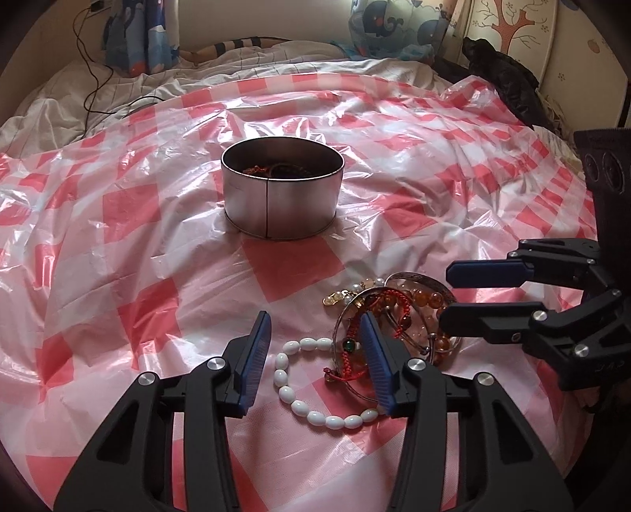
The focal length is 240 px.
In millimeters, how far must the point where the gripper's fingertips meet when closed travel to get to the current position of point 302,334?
16

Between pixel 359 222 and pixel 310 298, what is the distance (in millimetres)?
77

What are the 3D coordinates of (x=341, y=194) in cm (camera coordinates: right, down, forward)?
(2.6, -5.9, 22.4)

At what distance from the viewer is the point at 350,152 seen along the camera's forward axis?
0.265 meters

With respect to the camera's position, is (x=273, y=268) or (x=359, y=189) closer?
(x=273, y=268)

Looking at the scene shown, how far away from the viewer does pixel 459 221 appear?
221mm

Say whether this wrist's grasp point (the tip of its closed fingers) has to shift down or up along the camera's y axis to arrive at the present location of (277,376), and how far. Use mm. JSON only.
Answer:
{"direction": "down", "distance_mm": 31}

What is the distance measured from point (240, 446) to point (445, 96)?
0.933m

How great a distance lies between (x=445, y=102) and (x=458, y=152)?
48.1 centimetres

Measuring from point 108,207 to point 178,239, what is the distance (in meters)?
0.084

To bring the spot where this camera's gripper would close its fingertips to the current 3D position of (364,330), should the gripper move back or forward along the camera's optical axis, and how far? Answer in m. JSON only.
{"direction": "back", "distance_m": 0.019}

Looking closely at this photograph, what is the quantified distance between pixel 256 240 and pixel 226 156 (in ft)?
0.253

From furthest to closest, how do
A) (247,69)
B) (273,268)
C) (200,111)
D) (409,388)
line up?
(247,69) → (200,111) → (273,268) → (409,388)

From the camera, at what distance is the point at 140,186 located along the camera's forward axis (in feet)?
0.581

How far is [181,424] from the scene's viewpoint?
8.9 centimetres

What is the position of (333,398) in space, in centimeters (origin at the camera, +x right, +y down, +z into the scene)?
(1.1, 7.8, 11.7)

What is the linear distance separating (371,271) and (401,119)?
0.408 m

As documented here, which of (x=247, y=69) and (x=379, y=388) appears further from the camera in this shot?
(x=247, y=69)

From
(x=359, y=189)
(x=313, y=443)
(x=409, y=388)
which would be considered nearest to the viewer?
(x=409, y=388)

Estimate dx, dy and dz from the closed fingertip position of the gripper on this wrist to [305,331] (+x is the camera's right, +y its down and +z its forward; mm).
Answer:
(-4, 10, 10)

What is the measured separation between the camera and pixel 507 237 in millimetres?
184

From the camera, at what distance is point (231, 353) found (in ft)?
0.296

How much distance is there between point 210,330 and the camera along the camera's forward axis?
0.130 metres

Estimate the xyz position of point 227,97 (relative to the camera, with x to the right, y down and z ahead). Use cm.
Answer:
(-16.4, -30.3, 36.9)

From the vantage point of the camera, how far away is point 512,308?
0.081m

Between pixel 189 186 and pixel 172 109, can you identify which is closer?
pixel 189 186

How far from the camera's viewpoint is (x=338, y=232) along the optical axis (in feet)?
0.606
